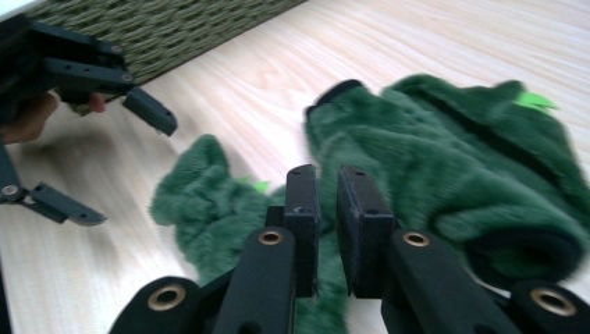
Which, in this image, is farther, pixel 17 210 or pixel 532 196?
pixel 17 210

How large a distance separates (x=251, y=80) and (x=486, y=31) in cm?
23.0

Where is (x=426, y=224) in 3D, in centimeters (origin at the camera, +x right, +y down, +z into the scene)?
(6.8, 3.0, 15.5)

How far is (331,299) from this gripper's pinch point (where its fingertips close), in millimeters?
63

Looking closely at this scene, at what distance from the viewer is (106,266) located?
19.9cm

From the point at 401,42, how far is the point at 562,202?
7.66 inches

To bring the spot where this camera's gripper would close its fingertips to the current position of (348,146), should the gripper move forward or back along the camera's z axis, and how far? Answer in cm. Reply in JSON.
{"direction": "forward", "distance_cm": 6.5}

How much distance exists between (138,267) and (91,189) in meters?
0.088

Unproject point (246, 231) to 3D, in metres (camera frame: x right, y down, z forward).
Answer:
(-0.025, 0.035, 0.162)

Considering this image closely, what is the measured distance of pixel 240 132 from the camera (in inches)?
9.90

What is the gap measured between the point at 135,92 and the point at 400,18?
10.48 inches

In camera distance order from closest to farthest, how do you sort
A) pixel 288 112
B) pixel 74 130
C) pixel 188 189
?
pixel 188 189, pixel 288 112, pixel 74 130

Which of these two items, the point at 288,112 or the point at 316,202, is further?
the point at 288,112

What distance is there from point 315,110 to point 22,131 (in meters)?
0.210

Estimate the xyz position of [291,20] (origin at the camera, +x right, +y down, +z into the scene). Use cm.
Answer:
(-0.3, -16.6, 34.1)

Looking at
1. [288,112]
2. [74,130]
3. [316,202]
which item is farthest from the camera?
[74,130]

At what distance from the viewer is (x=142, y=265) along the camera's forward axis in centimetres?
19.6

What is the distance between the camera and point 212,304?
0.062 meters

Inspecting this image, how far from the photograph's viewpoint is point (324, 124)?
8.23 inches

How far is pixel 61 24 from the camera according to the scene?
23.6cm

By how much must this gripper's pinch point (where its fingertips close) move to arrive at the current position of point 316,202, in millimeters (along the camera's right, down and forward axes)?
(-3, 3, -33)

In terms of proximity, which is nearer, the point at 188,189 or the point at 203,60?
the point at 188,189

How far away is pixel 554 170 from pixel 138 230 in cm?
26.2

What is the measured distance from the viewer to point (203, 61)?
12.45 inches

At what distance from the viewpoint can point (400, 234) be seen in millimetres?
69

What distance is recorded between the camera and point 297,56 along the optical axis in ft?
0.987

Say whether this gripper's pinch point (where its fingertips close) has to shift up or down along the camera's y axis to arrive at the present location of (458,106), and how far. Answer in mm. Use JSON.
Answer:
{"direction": "up", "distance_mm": 46}
